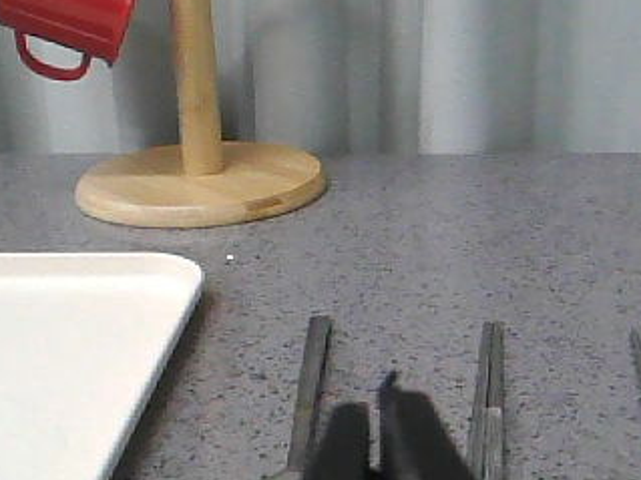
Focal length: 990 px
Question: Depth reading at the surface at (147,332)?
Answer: 41.8 centimetres

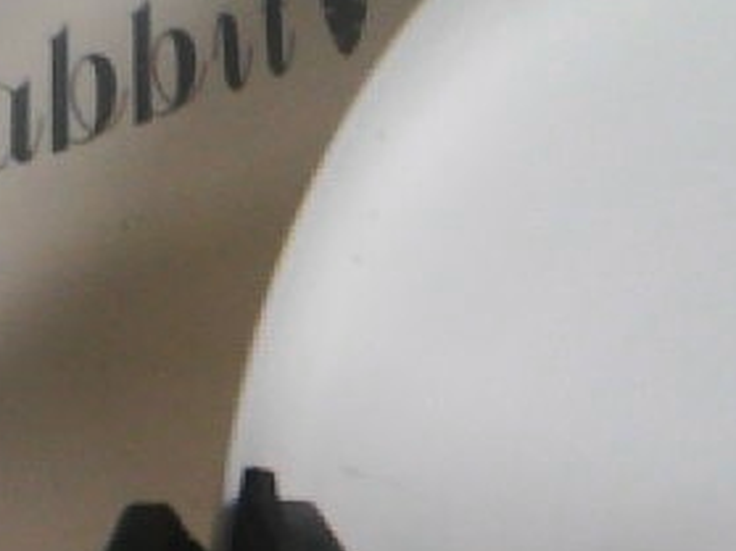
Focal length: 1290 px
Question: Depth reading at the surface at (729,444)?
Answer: 17.0 centimetres

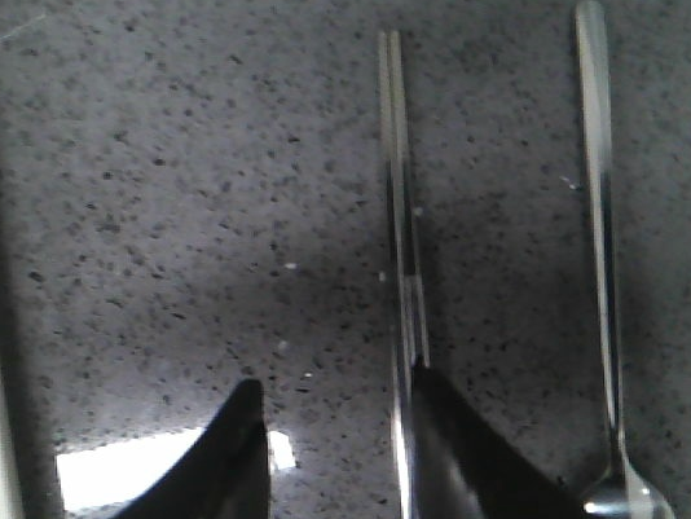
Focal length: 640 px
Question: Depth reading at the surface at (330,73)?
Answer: 19.3 centimetres

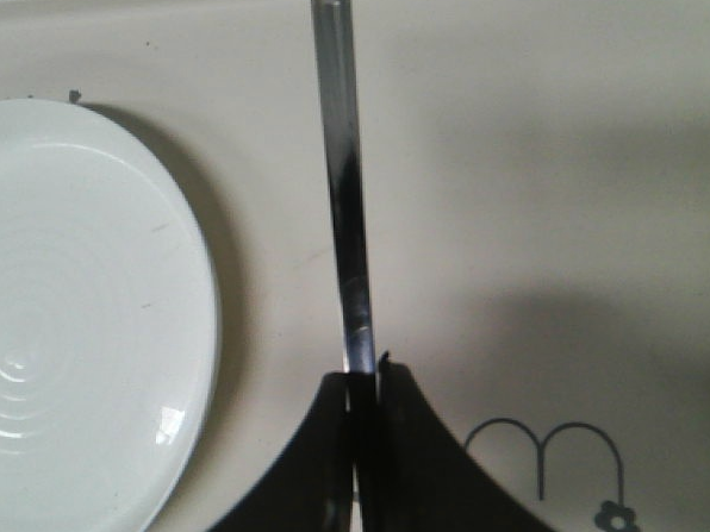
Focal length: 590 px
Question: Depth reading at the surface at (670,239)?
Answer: 18.1 centimetres

